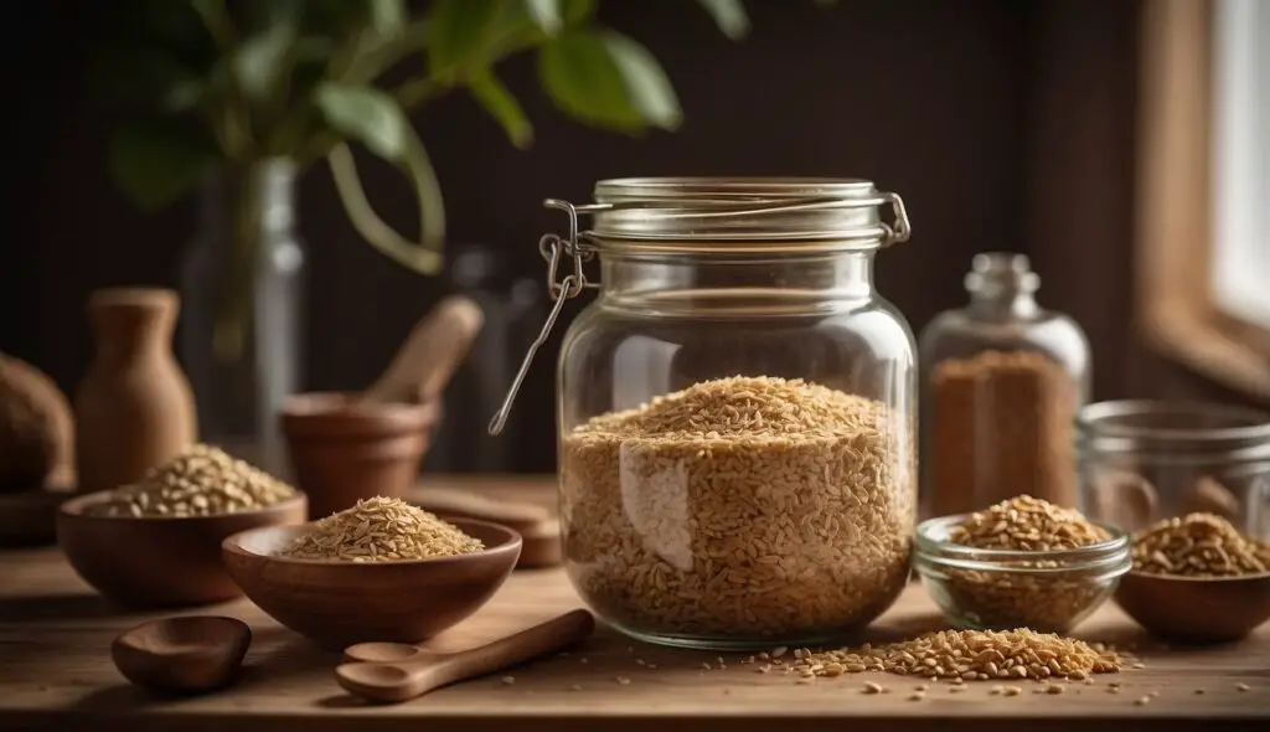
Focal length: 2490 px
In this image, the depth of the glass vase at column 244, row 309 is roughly 1377 mm.
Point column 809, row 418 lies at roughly 935 mm from the camera.
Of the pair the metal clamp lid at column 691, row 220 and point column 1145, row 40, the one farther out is point column 1145, row 40.
